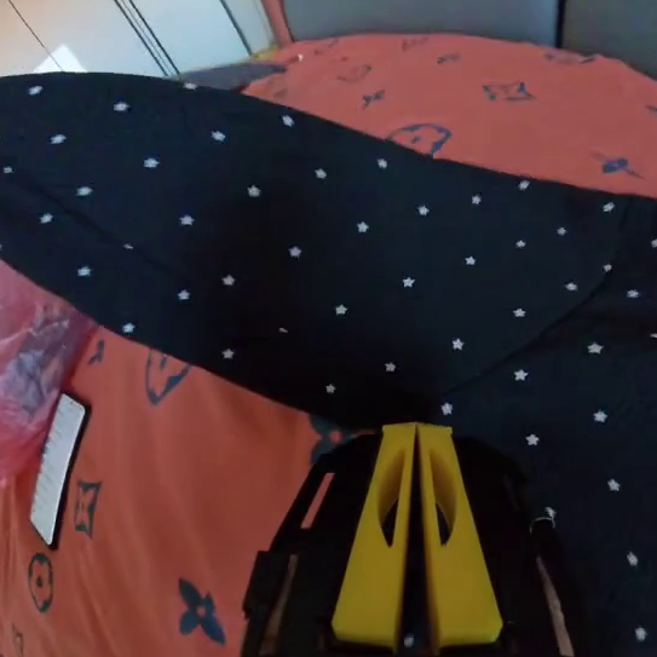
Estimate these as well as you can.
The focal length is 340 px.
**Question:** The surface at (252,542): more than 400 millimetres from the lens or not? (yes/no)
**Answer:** no

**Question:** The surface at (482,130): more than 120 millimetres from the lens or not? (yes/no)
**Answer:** yes

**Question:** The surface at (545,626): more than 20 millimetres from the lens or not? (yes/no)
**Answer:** yes

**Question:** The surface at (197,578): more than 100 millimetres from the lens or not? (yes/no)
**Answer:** yes

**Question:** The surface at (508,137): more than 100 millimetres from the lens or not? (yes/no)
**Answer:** yes

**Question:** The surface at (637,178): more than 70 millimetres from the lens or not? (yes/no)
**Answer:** yes

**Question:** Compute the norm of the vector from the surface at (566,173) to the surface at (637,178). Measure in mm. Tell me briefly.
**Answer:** Roughly 59 millimetres in a straight line.

